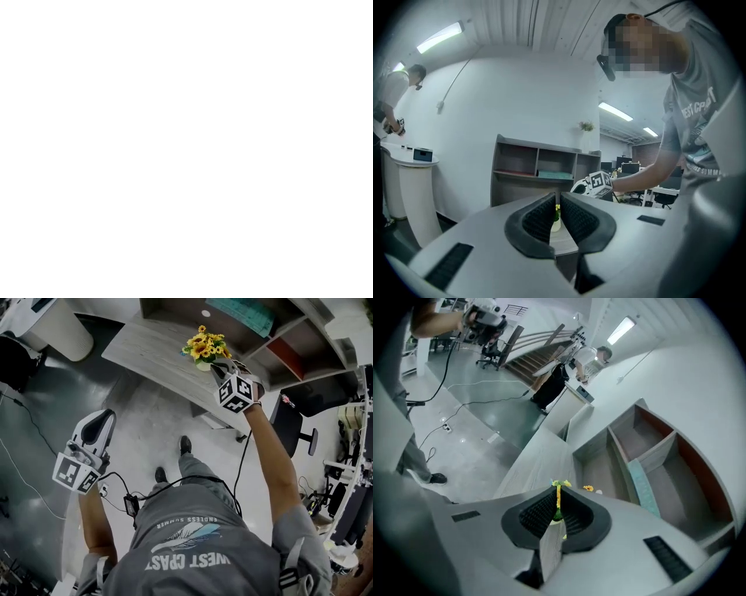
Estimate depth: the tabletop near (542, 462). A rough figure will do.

18 inches.

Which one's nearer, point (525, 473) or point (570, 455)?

Point (525, 473).

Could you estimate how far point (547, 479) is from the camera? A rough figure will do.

17 inches.

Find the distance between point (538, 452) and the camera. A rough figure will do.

19 inches.

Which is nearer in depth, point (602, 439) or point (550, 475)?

Point (550, 475).

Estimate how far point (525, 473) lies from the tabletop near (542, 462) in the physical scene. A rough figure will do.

5 inches.

